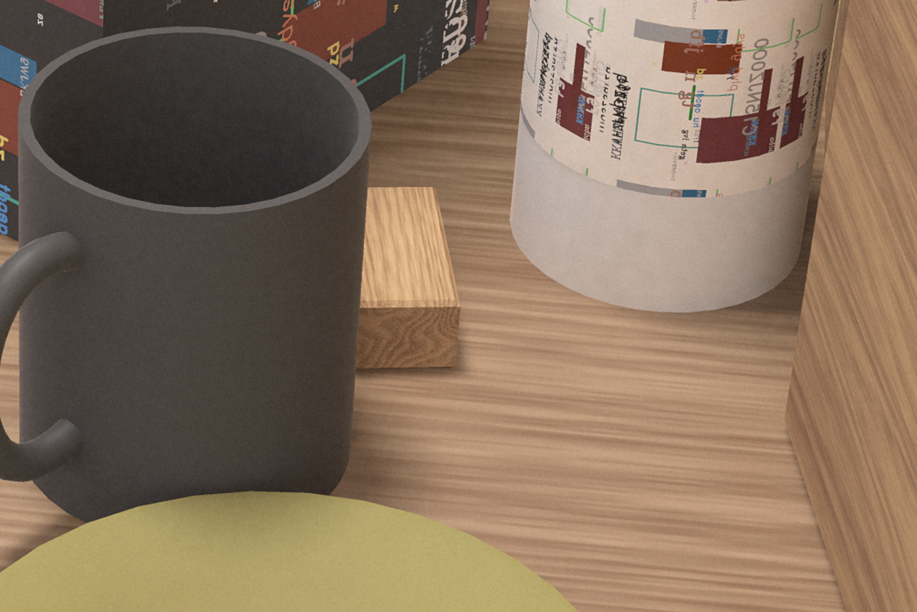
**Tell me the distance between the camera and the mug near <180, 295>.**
33.4 inches

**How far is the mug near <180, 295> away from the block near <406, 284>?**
4.8 inches

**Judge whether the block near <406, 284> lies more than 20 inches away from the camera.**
Yes

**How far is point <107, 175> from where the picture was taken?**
36.2 inches

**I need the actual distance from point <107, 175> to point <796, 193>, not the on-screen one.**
8.1 inches

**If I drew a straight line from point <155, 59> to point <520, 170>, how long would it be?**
5.6 inches

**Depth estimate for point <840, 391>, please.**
35.0 inches

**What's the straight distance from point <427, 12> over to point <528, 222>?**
4.0 inches

